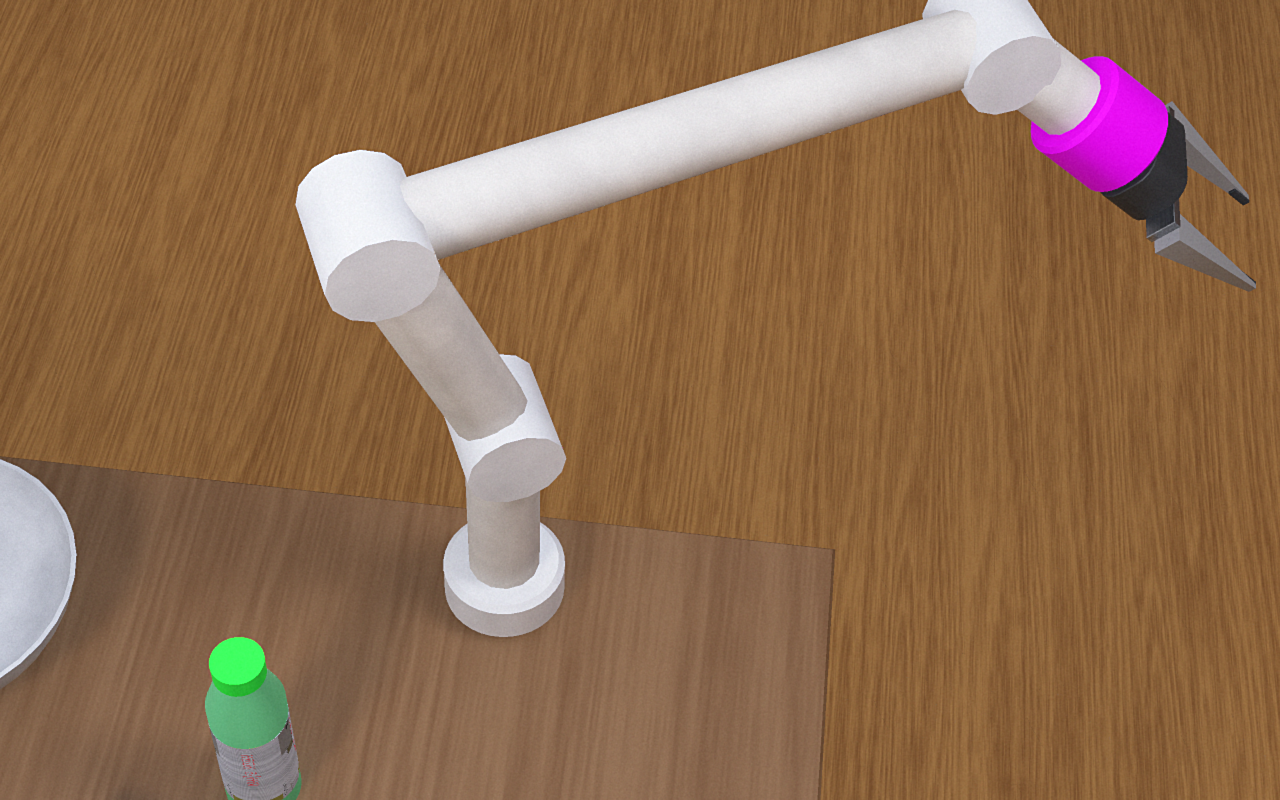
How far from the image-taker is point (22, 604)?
1.310 metres

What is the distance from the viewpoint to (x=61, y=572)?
1.290m

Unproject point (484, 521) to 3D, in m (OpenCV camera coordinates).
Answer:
(-0.093, 0.073, 1.246)

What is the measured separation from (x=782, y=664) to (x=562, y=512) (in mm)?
1049

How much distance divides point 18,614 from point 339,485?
1053 mm

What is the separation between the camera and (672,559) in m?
1.360

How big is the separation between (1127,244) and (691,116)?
165.1 centimetres

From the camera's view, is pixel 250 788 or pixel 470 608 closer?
pixel 250 788

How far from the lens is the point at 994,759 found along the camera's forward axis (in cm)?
217.6

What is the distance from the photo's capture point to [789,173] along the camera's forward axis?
2.691 metres

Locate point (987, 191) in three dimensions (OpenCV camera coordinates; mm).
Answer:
(449, -269, 2685)

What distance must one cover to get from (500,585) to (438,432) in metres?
1.126

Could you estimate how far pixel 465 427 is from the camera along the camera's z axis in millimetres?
1163

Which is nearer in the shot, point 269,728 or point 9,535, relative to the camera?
point 269,728

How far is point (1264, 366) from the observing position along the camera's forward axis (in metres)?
2.522

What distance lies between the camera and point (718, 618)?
4.375ft

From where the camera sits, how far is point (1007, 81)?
1183mm

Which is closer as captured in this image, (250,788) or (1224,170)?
(250,788)

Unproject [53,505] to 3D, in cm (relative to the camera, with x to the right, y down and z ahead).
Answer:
(-36.4, 6.5, 129.1)

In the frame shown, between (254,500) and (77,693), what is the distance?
0.174 meters

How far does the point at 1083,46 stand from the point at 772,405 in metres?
0.785
